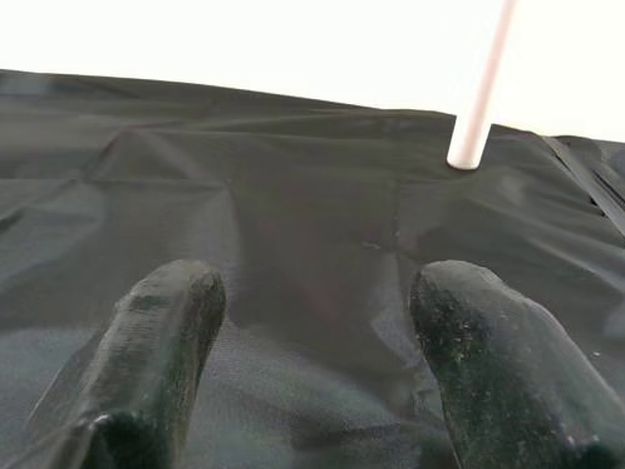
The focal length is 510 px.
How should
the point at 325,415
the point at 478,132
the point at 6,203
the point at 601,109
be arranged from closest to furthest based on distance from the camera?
the point at 325,415 < the point at 6,203 < the point at 478,132 < the point at 601,109

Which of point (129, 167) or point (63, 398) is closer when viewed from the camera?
point (63, 398)

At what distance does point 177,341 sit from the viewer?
0.069 metres

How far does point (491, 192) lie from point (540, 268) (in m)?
0.098

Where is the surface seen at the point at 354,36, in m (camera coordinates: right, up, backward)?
(0.045, 0.212, -0.548)

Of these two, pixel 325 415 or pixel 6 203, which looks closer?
pixel 325 415

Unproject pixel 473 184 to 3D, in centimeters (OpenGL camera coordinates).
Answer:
(11.9, 3.7, -38.5)

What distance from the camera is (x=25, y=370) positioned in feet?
0.574

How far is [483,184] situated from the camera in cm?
38.6

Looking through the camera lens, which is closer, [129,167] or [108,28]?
[129,167]

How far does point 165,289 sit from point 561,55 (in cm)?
55.1

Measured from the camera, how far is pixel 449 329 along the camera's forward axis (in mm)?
85

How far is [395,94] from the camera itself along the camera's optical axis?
565 millimetres

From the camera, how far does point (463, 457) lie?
8.0 cm

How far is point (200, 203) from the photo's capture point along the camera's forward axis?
30.0 cm

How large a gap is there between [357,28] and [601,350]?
1.370 ft

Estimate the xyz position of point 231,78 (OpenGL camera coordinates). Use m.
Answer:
(-0.095, 0.183, -0.590)

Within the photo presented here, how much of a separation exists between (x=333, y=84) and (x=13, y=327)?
45.6 cm

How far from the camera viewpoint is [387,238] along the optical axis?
0.292 m

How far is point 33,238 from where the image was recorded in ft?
0.805

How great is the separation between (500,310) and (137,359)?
0.051 m

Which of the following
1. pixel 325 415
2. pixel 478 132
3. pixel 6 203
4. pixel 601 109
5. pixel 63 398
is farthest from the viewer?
pixel 601 109

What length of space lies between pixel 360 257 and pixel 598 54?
1.318 ft
